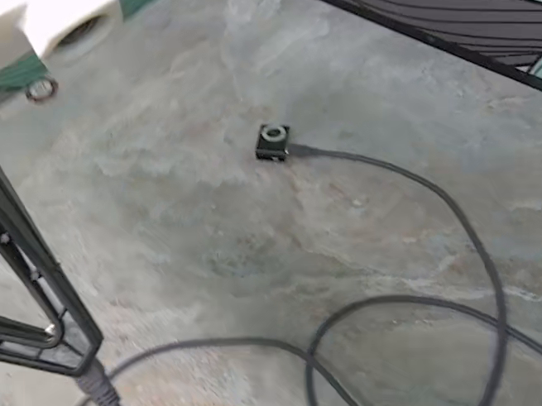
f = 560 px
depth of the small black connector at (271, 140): 57.8cm.
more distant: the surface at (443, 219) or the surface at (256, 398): The surface at (443, 219).
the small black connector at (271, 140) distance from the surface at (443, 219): 16.3cm.
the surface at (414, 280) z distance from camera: 50.0cm.
